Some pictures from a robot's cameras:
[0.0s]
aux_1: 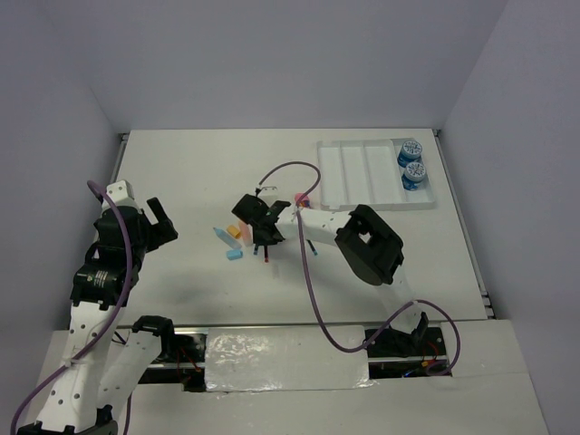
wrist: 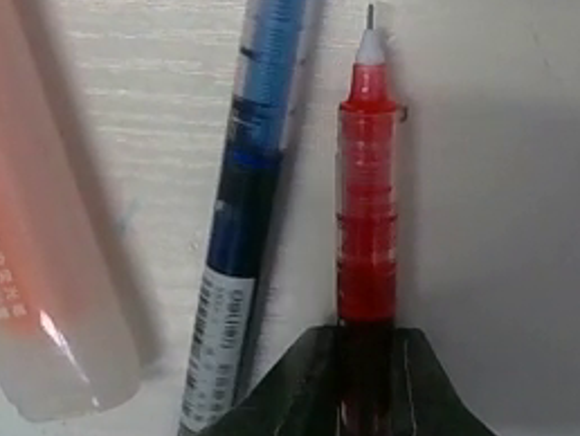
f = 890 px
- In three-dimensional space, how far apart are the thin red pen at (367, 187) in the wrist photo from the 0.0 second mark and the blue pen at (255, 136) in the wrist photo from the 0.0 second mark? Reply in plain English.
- Going straight from the thin red pen at (367, 187) in the wrist photo from the 0.0 second mark to the blue pen at (255, 136) in the wrist photo from the 0.0 second mark covers 1.9 cm.
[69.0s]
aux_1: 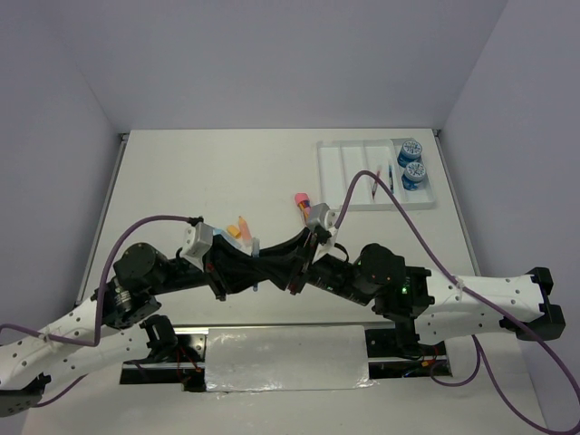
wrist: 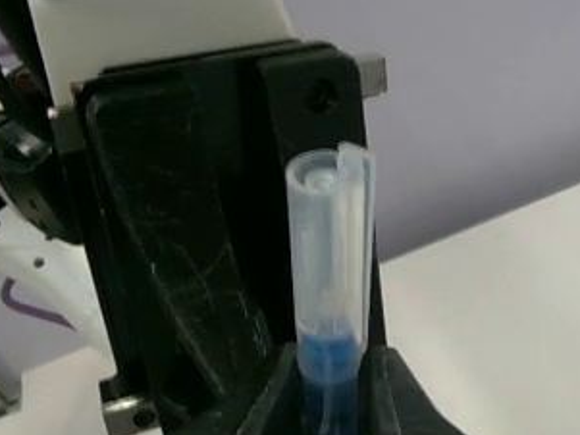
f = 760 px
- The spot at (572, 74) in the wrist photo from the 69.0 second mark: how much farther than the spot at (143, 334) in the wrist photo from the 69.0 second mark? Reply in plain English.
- The depth of the spot at (572, 74) in the wrist photo from the 69.0 second mark exceeds that of the spot at (143, 334) in the wrist photo from the 69.0 second mark by 57.8 cm.
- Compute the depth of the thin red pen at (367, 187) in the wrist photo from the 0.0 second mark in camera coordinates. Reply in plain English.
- The z-distance from the camera to the thin red pen at (367, 187) in the wrist photo from the 0.0 second mark is 13.2 cm.
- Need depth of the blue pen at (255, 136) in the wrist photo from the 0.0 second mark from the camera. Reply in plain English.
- The blue pen at (255, 136) in the wrist photo from the 0.0 second mark is at a depth of 13.4 cm.
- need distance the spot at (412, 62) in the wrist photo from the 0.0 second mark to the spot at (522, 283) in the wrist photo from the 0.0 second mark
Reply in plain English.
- distance from the spot at (412, 62) in the wrist photo from the 0.0 second mark to the spot at (522, 283) in the wrist photo from the 0.0 second mark is roughly 4.0 cm
